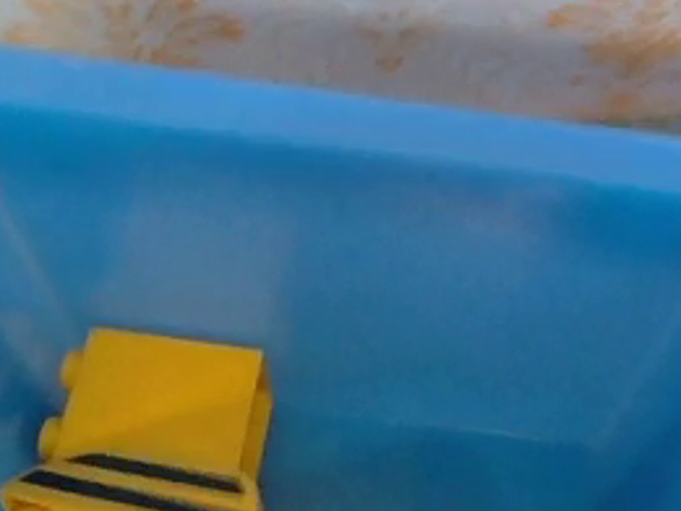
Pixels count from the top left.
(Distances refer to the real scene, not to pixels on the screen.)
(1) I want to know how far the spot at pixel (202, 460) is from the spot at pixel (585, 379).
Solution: 8.0 centimetres.
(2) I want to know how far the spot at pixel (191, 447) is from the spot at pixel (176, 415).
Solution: 0.7 centimetres.
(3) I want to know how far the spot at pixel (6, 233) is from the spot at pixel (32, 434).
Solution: 5.3 centimetres.
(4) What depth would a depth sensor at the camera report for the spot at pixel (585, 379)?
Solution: 20.7 centimetres.
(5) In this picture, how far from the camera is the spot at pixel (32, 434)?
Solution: 22.2 centimetres.
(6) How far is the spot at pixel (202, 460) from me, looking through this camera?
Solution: 21.2 centimetres.
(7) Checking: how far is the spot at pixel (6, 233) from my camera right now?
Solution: 18.9 centimetres.
